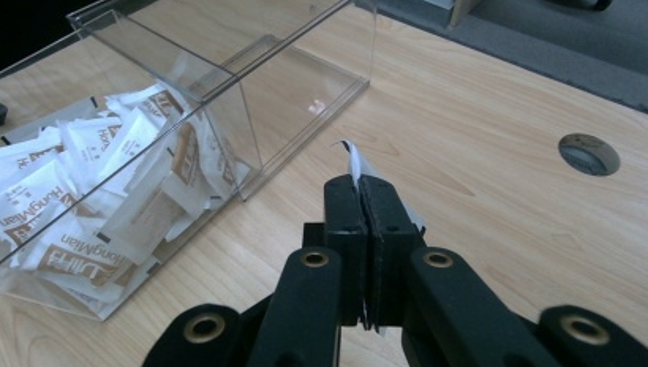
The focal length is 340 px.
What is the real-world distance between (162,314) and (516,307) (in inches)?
9.53

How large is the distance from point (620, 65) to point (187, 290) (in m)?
1.626

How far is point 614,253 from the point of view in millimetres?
248

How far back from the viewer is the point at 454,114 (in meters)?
0.334

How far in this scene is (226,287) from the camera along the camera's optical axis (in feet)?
0.809

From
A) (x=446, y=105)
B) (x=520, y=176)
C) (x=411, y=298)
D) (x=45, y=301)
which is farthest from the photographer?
(x=446, y=105)

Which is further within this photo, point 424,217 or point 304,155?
point 304,155

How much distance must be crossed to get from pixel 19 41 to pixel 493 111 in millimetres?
1391

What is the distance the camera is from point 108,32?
26.8cm

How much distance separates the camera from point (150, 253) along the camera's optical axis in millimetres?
238

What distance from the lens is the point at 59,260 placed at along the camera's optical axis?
200 millimetres

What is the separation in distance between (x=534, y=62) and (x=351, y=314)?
58.90 inches

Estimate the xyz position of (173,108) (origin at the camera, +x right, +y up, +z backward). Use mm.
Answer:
(-123, 61, -280)

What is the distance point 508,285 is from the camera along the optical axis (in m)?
0.239

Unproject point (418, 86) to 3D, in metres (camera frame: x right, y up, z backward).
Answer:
(0.099, 0.102, -0.359)

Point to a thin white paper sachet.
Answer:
[354, 160]

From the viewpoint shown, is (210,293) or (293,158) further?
(293,158)

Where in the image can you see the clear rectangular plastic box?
[228, 87]

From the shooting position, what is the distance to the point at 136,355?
22.3cm
